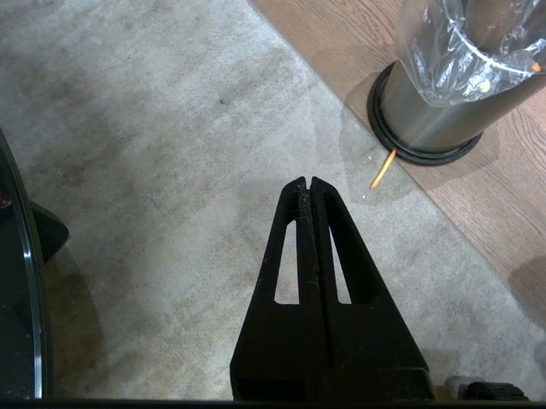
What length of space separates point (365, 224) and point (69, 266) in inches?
22.43

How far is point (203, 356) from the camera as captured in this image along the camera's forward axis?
2.159ft

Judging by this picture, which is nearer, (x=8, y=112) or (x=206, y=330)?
(x=206, y=330)

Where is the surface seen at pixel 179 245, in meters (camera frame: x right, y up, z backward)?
(-0.177, -0.079, -0.703)

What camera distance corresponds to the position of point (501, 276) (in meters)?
0.683

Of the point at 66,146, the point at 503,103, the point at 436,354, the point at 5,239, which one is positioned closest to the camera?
the point at 5,239

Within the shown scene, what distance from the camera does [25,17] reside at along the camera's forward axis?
32.24 inches

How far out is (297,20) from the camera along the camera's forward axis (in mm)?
809

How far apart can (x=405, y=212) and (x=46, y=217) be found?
0.647 m

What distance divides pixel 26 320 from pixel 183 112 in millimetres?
574

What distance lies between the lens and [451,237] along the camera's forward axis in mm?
700

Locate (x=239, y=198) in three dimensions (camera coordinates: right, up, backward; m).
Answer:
(-0.064, 0.010, -0.722)

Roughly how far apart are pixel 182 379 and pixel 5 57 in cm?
76.9

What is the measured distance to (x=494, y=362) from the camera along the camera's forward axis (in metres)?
0.649

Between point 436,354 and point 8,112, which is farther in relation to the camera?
point 8,112

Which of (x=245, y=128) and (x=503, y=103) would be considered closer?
(x=503, y=103)

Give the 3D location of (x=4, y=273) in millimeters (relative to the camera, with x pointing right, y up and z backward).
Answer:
(-192, -49, -263)

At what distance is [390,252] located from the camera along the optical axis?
696 mm

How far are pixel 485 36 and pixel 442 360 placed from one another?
1.775 feet

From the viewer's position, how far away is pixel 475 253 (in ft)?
2.274

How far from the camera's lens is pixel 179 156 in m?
0.743

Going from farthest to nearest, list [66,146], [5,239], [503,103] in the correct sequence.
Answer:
1. [66,146]
2. [503,103]
3. [5,239]

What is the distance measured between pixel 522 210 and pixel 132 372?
0.798 m
